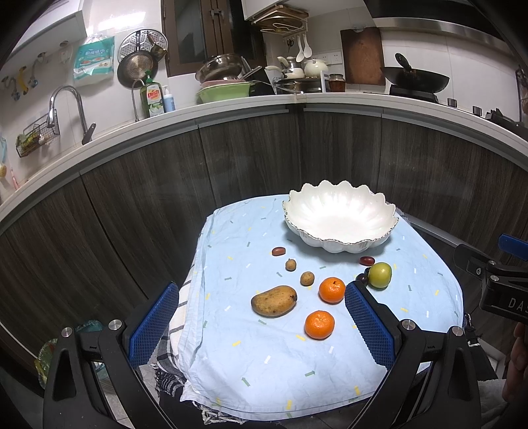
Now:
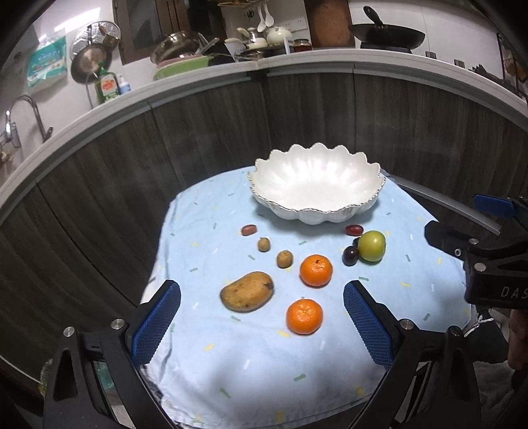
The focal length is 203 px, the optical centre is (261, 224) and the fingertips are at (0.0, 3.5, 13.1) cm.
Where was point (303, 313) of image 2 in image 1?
[320, 321]
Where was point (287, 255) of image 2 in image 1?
[310, 276]
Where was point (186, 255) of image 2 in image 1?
[221, 266]
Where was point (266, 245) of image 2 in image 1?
[292, 266]
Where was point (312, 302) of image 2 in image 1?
[327, 313]
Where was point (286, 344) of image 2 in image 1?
[302, 346]
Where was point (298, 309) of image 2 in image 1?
[316, 317]
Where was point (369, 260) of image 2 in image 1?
[376, 287]
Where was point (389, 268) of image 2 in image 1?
[392, 295]
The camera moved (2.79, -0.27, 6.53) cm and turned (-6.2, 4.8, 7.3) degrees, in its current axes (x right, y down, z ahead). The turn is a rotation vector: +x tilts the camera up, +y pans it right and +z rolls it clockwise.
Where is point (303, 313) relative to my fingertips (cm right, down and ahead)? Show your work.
Same point in image 1: (320, 321)
Lens distortion: too large to triangulate
Depth by eye ≈ 21.4 cm
Right of the camera ≈ 4.9 cm
Down from the camera ≈ 10.2 cm
Offset = (right, down, depth) - fingertips = (4.9, 10.2, 21.4) - (0.0, 3.5, 13.1) = (4.9, 6.7, 8.3) cm
Is that point where the fingertips would close? no
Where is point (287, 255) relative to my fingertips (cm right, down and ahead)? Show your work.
Same point in image 1: (310, 276)
Lens distortion: small
Corrected for the turn = (310, 276) rotated by (6.2, -4.8, -7.3) degrees = (296, 247)
Parallax in x = 296 - 287 = 9 px, too small to triangulate
Depth by eye ≈ 30.5 cm
Right of the camera ≈ 4.1 cm
Down from the camera ≈ 4.7 cm
Offset = (right, down, depth) - fingertips = (4.1, 4.7, 30.5) - (0.0, 3.5, 13.1) = (4.1, 1.2, 17.4) cm
Is that point where the fingertips would close? no
